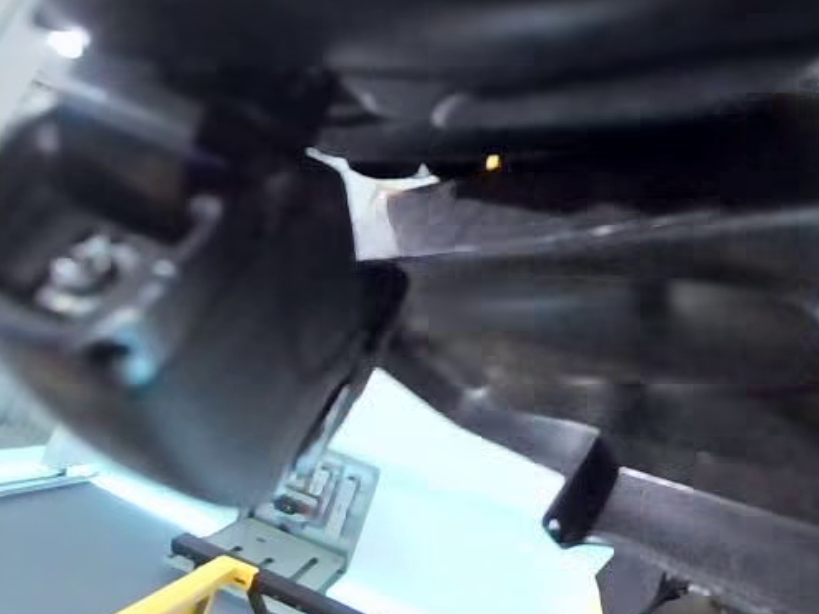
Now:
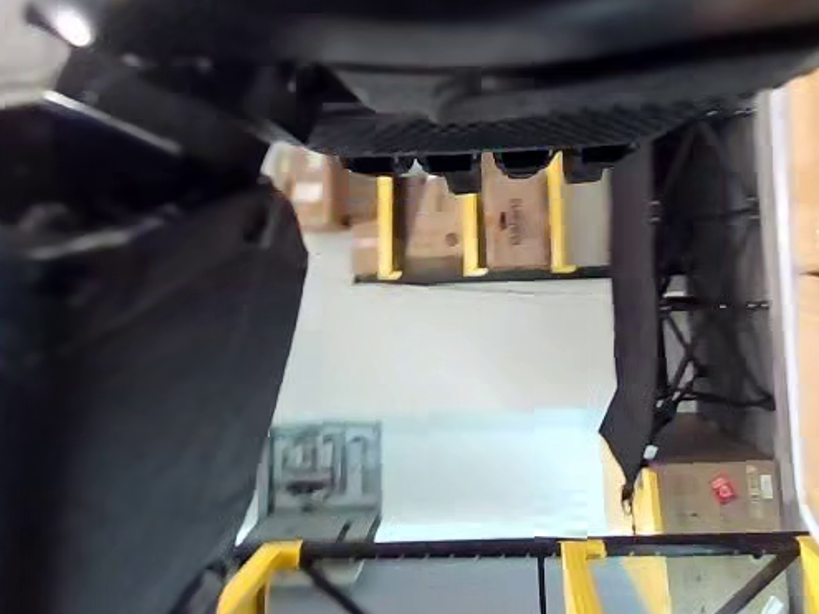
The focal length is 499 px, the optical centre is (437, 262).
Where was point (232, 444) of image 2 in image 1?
on the gripper
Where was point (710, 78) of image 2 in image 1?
on the gripper
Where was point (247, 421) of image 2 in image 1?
on the gripper
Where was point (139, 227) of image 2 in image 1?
on the gripper
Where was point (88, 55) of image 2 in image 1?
on the gripper
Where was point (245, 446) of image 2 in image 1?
on the gripper
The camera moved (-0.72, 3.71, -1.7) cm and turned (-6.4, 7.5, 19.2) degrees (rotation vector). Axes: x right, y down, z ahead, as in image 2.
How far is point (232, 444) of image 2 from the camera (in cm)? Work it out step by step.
In image 1: it moves with the camera, so can't triangulate
Depth by eye ≈ 8.8 cm
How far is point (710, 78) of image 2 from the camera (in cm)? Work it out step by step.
In image 1: it moves with the camera, so can't triangulate
Depth by eye ≈ 5.7 cm
